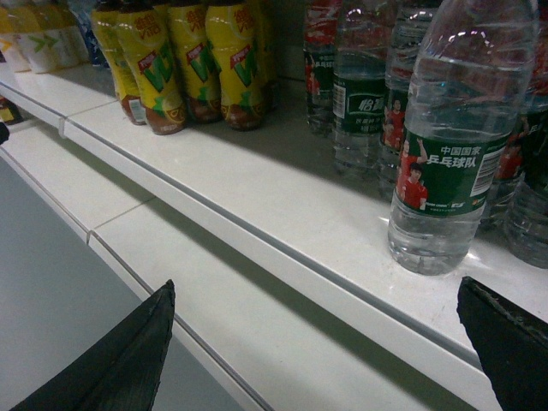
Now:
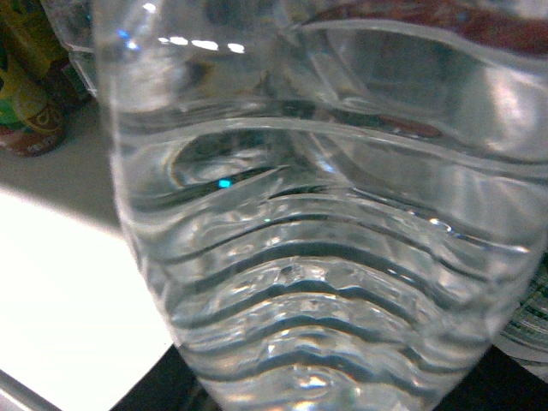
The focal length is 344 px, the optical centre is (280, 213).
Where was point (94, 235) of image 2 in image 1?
[280, 172]
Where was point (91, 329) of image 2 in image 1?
[278, 211]
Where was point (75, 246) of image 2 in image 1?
[269, 175]
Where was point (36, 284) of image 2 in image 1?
[245, 187]
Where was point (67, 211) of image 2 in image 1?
[263, 159]
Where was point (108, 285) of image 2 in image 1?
[289, 195]
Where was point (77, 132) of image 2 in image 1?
[270, 123]
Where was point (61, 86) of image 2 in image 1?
[270, 94]
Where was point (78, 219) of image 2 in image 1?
[270, 164]
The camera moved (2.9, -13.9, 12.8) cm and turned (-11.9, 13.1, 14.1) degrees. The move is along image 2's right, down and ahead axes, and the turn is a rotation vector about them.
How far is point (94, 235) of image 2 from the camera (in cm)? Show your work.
Match in image 1: (280, 172)
Lens distortion: small
With the camera's turn undone = (280, 172) rotated by (11.9, -13.1, -14.1) degrees = (178, 106)
Shift in y = 106 - 235 = -129 px
Pixels from centre = 106 - 213 = -107 px
Depth = (focal length × move down - pixels from centre × move ahead) / shift = (344 × (-13.9) - (-107) × 12.8) / (-129) = (-4781.6 - (-1369.6)) / (-129) = -3412 / (-129) = 26.4 cm
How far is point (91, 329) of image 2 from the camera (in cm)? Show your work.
Match in image 1: (278, 211)
Lens distortion: small
With the camera's turn undone = (278, 211) rotated by (11.9, -13.1, -14.1) degrees = (188, 148)
Shift in y = 148 - 329 = -181 px
Pixels from centre = 148 - 213 = -65 px
Depth = (focal length × move down - pixels from centre × move ahead) / shift = (344 × (-13.9) - (-65) × 12.8) / (-181) = (-4781.6 - (-832)) / (-181) = -3949.6 / (-181) = 21.8 cm
